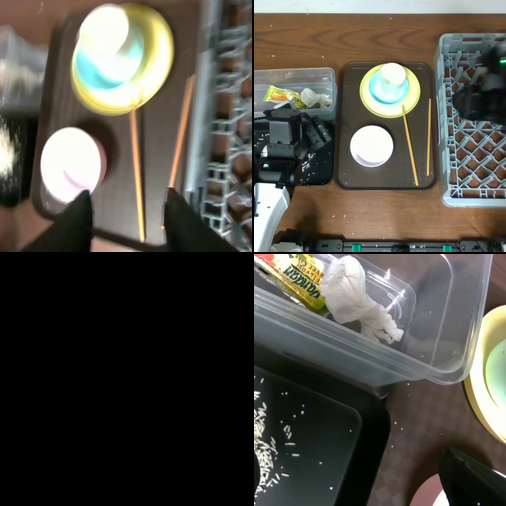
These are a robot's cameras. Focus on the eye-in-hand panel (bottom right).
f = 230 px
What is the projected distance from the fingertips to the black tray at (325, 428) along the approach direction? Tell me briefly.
9.6 centimeters in the pointing direction.
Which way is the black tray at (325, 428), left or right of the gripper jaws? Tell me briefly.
Left, I think.
